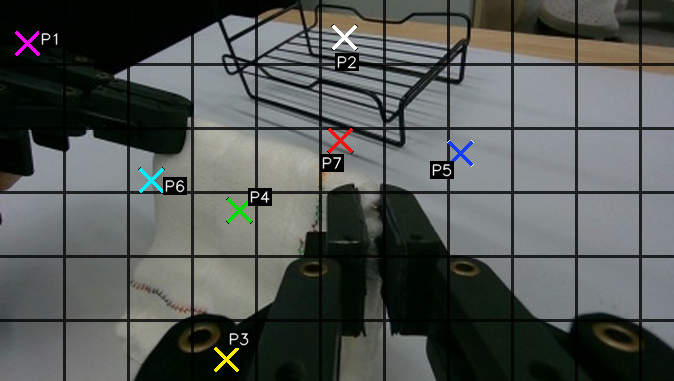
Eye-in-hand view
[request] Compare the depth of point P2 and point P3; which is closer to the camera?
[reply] point P3
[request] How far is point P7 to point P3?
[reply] 0.262 m
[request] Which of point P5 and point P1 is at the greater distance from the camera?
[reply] point P5
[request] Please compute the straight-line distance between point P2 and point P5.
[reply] 0.274 m
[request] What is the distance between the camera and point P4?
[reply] 0.149 m
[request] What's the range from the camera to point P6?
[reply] 0.308 m
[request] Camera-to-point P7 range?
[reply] 0.301 m
